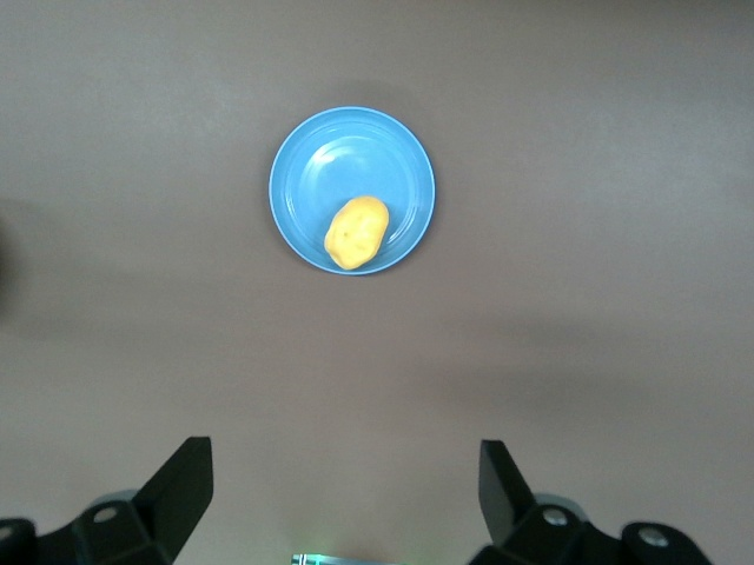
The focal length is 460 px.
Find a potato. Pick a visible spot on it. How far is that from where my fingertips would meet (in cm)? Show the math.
Where the fingertips would meet: pixel (350, 450), depth ≈ 16.4 cm
Potato: pixel (355, 231), depth ≈ 52.9 cm
Ahead = object depth − fingertip depth = 52.9 − 16.4 = 36.5 cm
Right of the fingertips ≈ -1.8 cm
Down from the fingertips ≈ -12.1 cm
Total distance = √(ahead² + right² + down²) = √(36.5² + (-1.8)² + (-12.1)²) = 38.5 cm
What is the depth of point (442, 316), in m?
0.61
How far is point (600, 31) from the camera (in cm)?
53.6
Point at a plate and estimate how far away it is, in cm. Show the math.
Location: (306, 164)
Edges: (269, 190), (435, 190)
Apparent span = 435 − 269 = 166 px
Physical span ≈ 20.1 cm
Distance = focal length × physical span ÷ apparent span = 460 × 20.1 ÷ 166 = 55.7 cm
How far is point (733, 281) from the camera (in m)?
0.60
